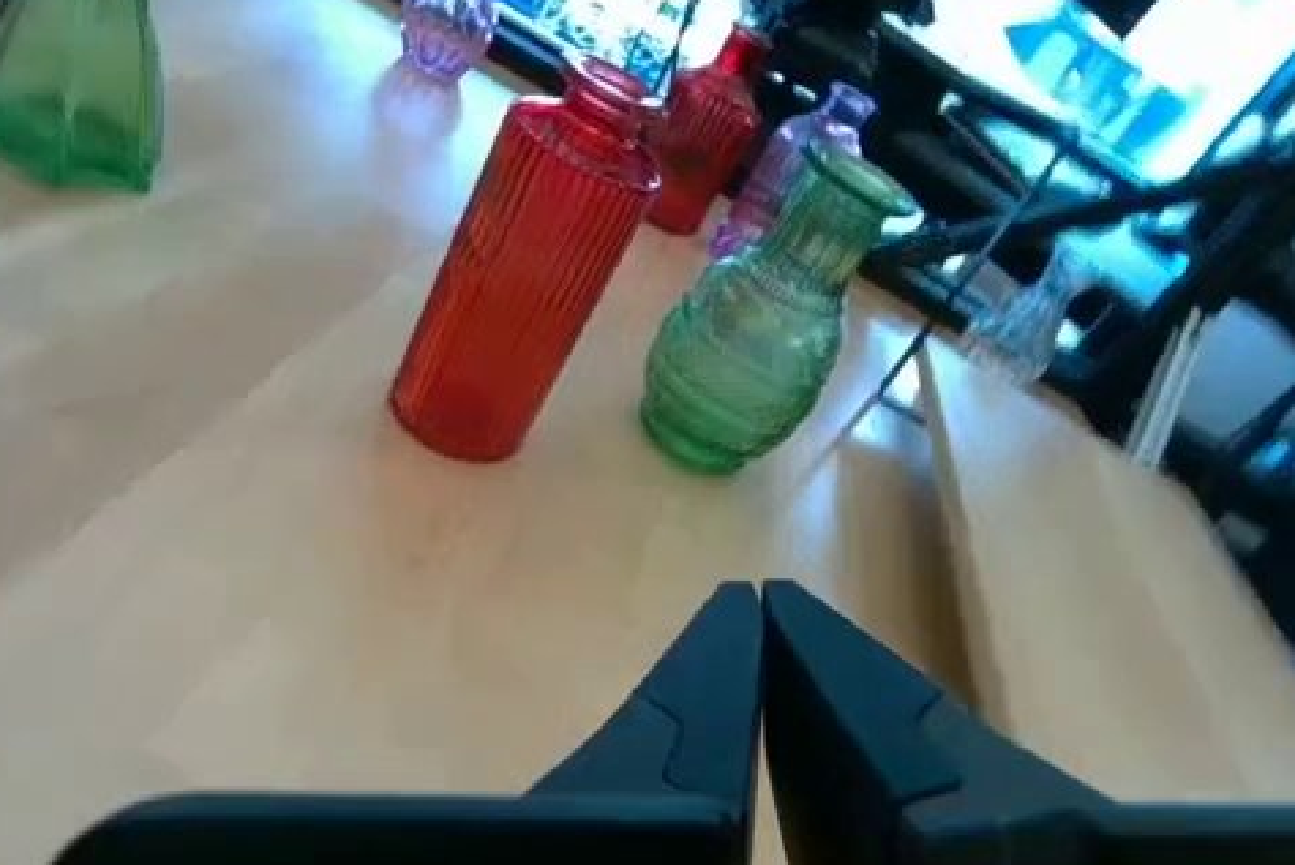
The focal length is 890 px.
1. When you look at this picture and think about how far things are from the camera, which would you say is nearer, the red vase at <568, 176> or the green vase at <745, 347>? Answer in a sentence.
Out of the red vase at <568, 176> and the green vase at <745, 347>, closest to the camera is the red vase.
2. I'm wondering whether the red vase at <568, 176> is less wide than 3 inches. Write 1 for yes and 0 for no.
1
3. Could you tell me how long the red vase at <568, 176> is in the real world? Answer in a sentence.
The physical length of the red vase at <568, 176> comes to roughly 13.7 centimetres.
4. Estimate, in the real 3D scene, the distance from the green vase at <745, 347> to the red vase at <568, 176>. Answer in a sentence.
The segment joining the green vase at <745, 347> and the red vase at <568, 176> has a length of 11.5 centimetres.
